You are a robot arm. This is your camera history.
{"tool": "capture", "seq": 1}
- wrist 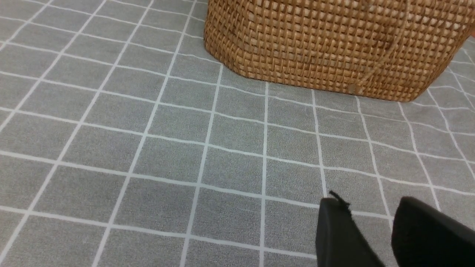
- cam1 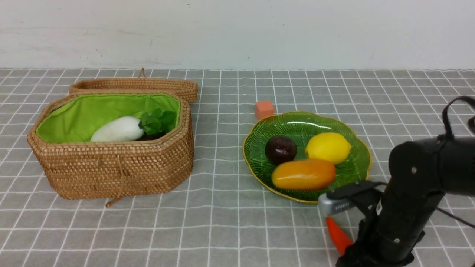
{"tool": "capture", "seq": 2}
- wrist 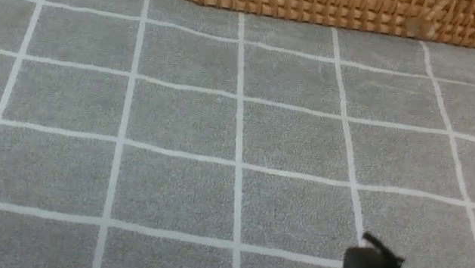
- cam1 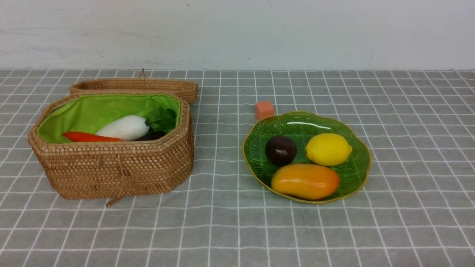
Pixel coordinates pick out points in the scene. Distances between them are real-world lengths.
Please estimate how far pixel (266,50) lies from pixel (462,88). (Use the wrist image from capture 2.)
9.8cm
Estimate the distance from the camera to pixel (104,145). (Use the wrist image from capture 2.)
25.8cm
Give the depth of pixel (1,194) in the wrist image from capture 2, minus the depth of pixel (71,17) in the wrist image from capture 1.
-11.4cm
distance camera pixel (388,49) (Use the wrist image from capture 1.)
30.9cm
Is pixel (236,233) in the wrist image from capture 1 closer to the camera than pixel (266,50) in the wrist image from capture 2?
yes
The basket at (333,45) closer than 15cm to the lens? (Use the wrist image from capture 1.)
no
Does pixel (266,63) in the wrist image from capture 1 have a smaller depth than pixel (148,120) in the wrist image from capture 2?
no
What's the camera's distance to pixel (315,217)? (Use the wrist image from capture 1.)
23.7cm
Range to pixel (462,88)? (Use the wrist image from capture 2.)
34.0cm
